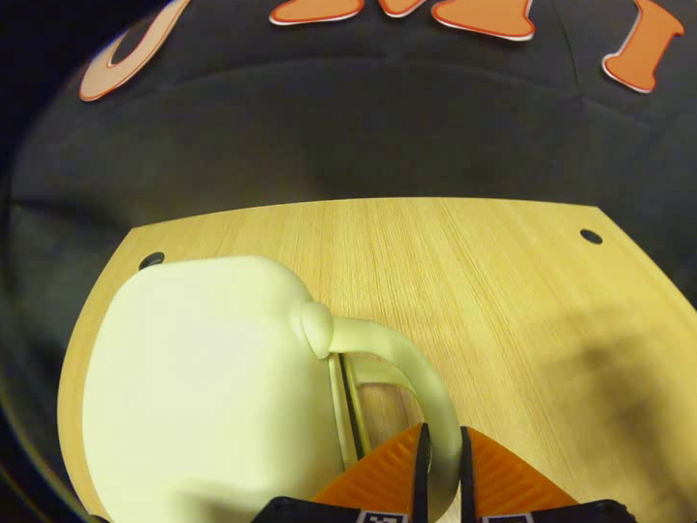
**Question:** Who's closer to the camera, the surface at (543, 147) or the suitcase handle @ (399, 355)?
**Answer:** suitcase handle @ (399, 355)

**Question:** What distance is the surface at (479, 482) from the camera at in centimeters?
**Answer:** 7.4

**Question:** farther from camera: the surface at (314, 169) or the surface at (496, 306)?
**Answer:** surface at (314, 169)

**Question:** how far away is the surface at (485, 166) from the suitcase handle @ (399, 355)
Use centimeters.
**Answer:** 55.4

**Question:** Order the surface at (321, 499) and the surface at (473, 285) by distance to the camera: which is closest?
**Answer:** surface at (321, 499)

